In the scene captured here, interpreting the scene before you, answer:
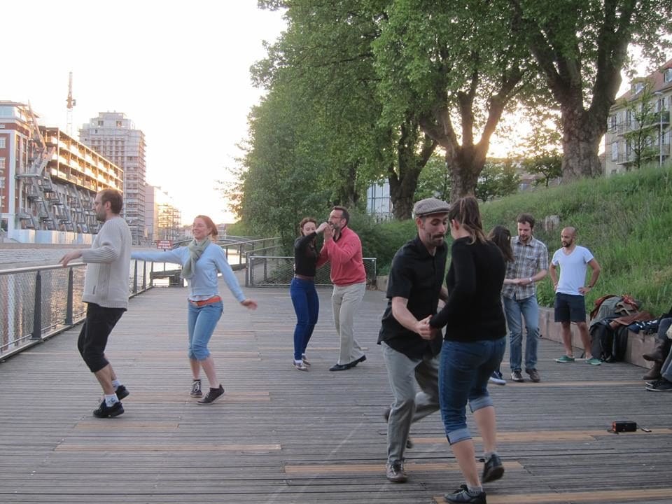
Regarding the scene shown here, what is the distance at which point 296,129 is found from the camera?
101 feet

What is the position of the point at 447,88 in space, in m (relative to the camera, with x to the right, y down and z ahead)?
(3.68, -5.38, 23.17)

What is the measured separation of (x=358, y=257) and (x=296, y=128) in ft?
75.8

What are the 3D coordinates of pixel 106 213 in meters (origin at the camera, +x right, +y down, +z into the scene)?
(-1.96, -0.33, 6.00)

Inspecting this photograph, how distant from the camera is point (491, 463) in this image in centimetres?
422

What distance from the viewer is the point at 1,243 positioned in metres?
68.0

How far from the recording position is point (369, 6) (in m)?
25.0

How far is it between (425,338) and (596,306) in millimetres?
6593

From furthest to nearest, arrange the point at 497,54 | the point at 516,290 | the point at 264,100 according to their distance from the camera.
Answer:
the point at 264,100 → the point at 497,54 → the point at 516,290

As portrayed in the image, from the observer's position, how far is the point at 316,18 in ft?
89.2

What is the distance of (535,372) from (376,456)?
11.6 ft

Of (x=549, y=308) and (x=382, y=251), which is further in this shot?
(x=382, y=251)

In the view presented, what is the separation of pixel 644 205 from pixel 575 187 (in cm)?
370

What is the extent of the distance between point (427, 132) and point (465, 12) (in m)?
7.01

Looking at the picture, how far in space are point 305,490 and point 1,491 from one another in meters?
1.81

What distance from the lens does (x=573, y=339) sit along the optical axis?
10625 mm

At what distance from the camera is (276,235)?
102 feet

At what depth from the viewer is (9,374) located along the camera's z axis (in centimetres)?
793

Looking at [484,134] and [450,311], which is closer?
[450,311]

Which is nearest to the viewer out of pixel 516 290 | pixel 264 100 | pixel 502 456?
pixel 502 456

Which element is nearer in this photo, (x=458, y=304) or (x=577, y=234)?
(x=458, y=304)

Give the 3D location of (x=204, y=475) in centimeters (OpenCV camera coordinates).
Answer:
(-85, 145, 455)

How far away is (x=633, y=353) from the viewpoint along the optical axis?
9031 mm
